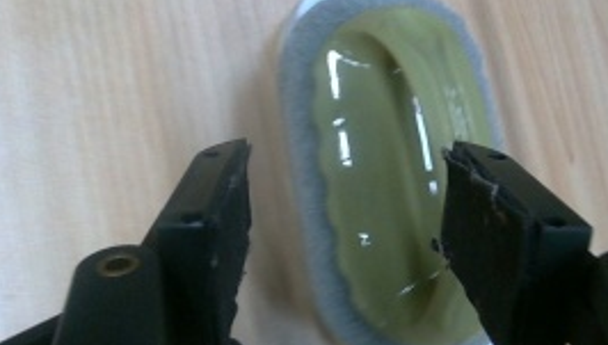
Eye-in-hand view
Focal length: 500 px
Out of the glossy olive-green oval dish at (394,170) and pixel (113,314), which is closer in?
Pixel (113,314).

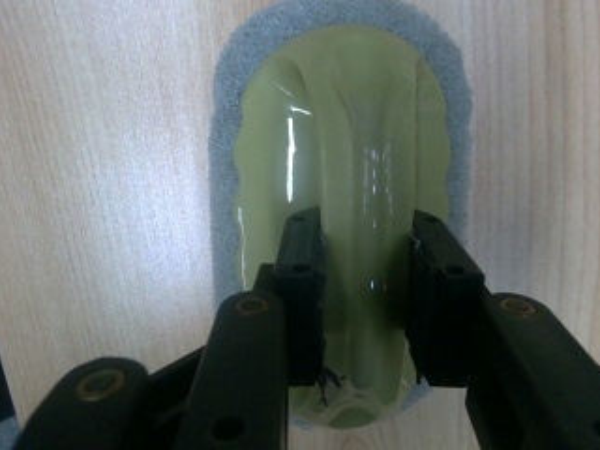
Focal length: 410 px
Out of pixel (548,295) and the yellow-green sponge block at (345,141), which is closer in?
The yellow-green sponge block at (345,141).

